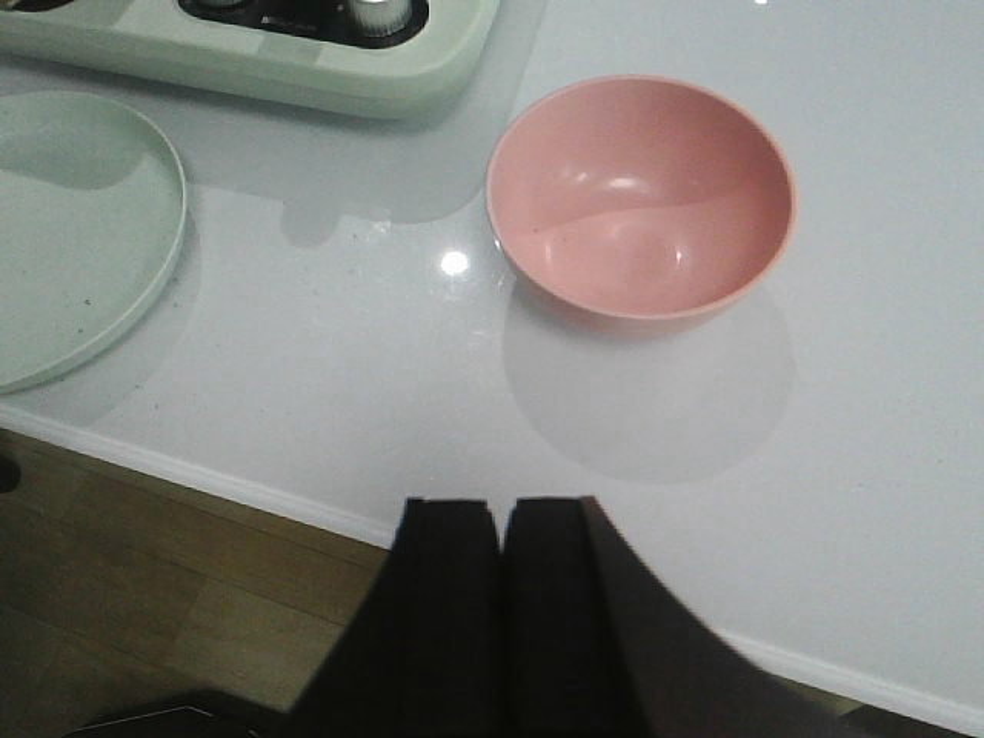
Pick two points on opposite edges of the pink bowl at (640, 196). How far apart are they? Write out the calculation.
Real size ≈ 13.1 cm
Edges: (491, 162), (787, 236)
Size in the image = √((787 − 491)² + (236 − 162)²) = 305 px
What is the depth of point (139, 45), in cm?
39.4
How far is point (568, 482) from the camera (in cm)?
33.4
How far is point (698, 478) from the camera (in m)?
0.333
